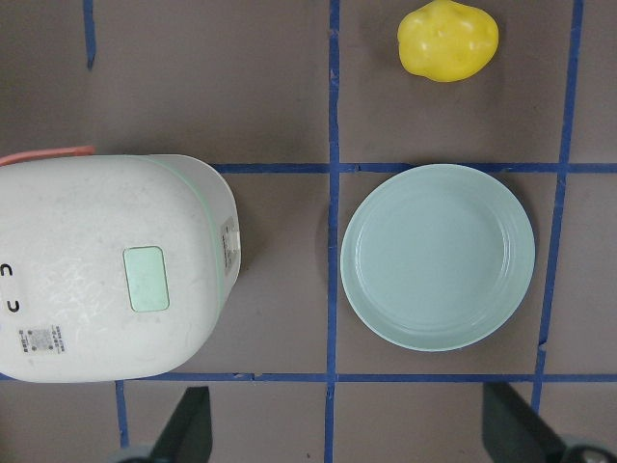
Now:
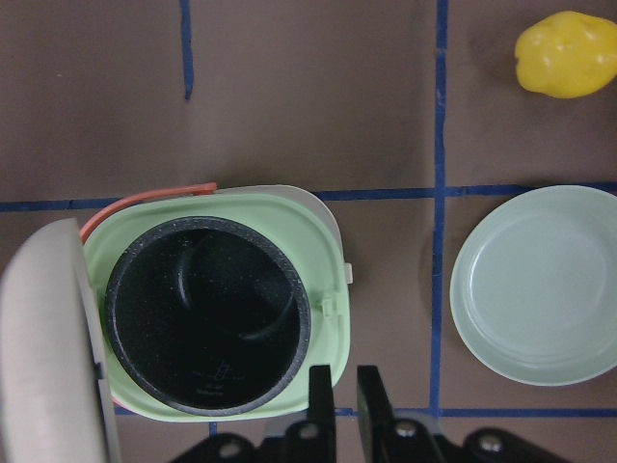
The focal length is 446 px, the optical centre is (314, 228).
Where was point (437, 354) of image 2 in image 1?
[332, 322]
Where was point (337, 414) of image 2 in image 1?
[239, 379]
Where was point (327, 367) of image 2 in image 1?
on the gripper
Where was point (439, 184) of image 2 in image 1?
[333, 160]
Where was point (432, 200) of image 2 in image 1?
[327, 175]
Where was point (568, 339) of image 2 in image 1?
[450, 308]
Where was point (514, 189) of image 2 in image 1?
[402, 167]
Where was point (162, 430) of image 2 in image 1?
[68, 396]
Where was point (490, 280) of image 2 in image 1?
[379, 251]
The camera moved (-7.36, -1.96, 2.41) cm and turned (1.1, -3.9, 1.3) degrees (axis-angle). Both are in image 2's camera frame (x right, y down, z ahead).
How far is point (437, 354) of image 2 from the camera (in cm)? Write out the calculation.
In image 1: (332, 322)
Lens distortion: small
Without the rotation = (332, 322) rotated by (-1.1, 3.9, -1.3) degrees = (365, 331)
Parallax in x = 365 - 437 = -72 px
Pixels from centre = 365 - 314 = 51 px
Depth = (focal length * move right - pixels from centre * move ahead) / parallax = (446 * (-7.36) - 51 * 2.41) / (-72) = (-3282.56 - 122.91) / (-72) = -3405.47 / (-72) = 47.3 cm
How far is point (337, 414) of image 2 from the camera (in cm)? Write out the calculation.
In image 1: (239, 379)
Lens distortion: small
Without the rotation = (239, 379) rotated by (-1.1, 3.9, -1.3) degrees = (273, 389)
Parallax in x = 273 - 337 = -64 px
Pixels from centre = 273 - 314 = -41 px
Depth = (focal length * move right - pixels from centre * move ahead) / parallax = (446 * (-7.36) - (-41) * 2.41) / (-64) = (-3282.56 - (-98.81)) / (-64) = -3183.75 / (-64) = 49.7 cm
